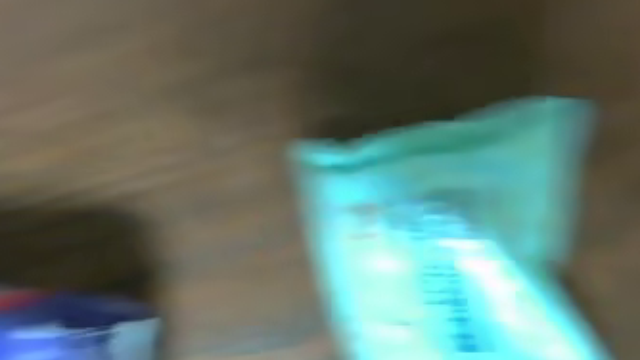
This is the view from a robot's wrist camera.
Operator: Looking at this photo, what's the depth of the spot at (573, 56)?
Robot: 0.209 m
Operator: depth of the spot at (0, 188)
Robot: 0.222 m
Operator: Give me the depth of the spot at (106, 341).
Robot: 0.177 m
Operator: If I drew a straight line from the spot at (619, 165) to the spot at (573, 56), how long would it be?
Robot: 0.038 m
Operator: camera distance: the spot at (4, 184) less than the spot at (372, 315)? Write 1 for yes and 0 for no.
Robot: 0
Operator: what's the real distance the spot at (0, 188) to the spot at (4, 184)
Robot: 0.002 m
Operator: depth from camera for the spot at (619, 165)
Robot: 0.204 m
